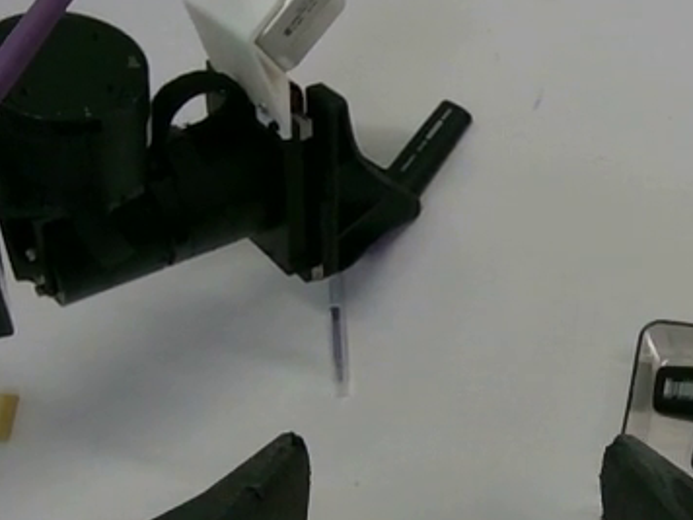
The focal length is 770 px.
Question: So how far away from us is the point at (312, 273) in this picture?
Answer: Depth: 413 mm.

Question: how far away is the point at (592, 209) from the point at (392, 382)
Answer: They're about 149 mm apart.

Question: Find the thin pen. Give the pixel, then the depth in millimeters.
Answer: (341, 341), 460 mm

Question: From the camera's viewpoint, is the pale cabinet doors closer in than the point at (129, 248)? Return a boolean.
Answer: No pale cabinet doors in view, so I can't say.

